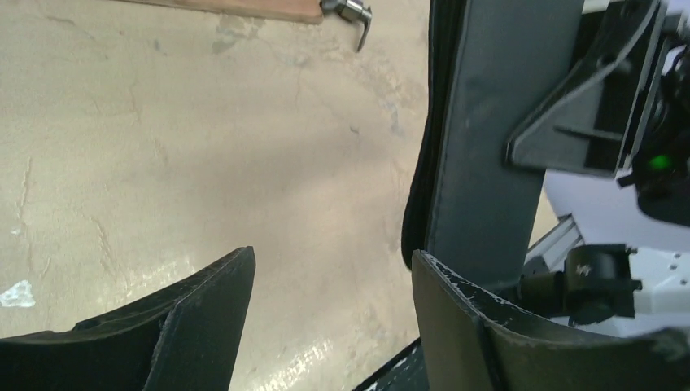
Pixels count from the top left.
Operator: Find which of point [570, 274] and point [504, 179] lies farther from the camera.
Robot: point [570, 274]
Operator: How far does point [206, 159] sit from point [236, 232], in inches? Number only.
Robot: 2.9
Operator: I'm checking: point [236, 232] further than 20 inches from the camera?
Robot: No.
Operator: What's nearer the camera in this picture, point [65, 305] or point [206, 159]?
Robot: point [65, 305]
